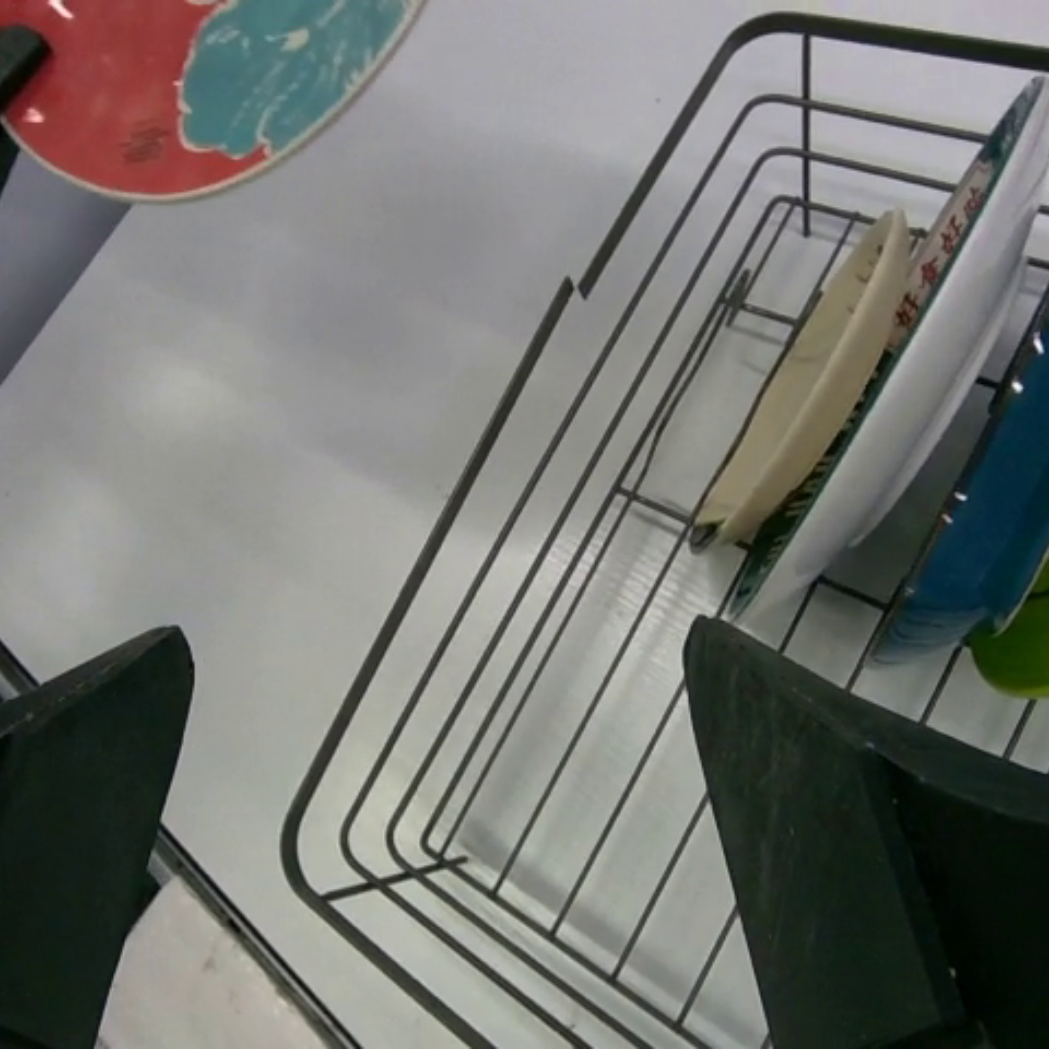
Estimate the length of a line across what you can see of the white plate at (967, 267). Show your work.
Real size ≈ 14.5 cm
Edges: (786, 597), (1047, 135)
Apparent size = √((1047 − 786)² + (597 − 135)²) = 531 px
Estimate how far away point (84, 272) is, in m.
0.669
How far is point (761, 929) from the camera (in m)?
0.113
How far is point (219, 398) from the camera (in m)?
0.542
